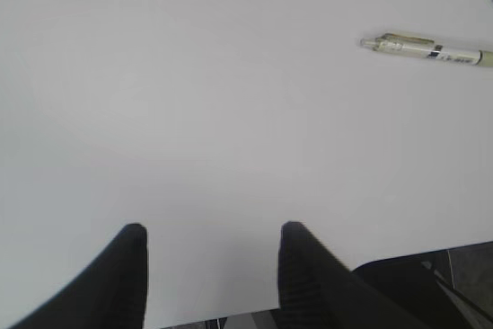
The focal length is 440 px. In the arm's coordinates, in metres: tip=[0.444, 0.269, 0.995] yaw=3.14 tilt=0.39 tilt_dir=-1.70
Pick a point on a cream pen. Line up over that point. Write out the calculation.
Cream pen: pixel (430, 50)
Where the gripper would land: (194, 185)
Error right in the image ≈ 0.186 m
Error up in the image ≈ 0.107 m
Image right, in the arm's axes = (cos(yaw), sin(yaw)) = (cos(3.14), sin(3.14)) = (-1.000, 0.002)
Image up, in the arm's axes = (-sin(yaw), cos(yaw)) = (-0.002, -1.000)
Move = error right · image right + error up · image up = 0.186 · (-1.000, 0.002) + 0.107 · (-0.002, -1.000) = (-0.186, -0.107) m
New position = tip + move = (0.444, 0.269) + (-0.186, -0.107) = (0.258, 0.162) m
Distance to move = √((-0.186)² + (-0.107)²) = 0.215 m
Lined up already (within 0.02 m)? 0.215 ≥ 0.02, so no
